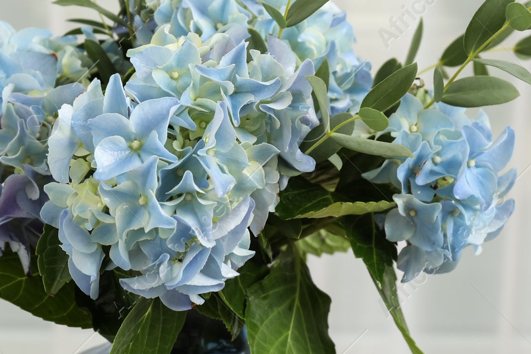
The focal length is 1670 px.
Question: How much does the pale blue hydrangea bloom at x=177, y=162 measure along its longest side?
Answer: 15 cm.

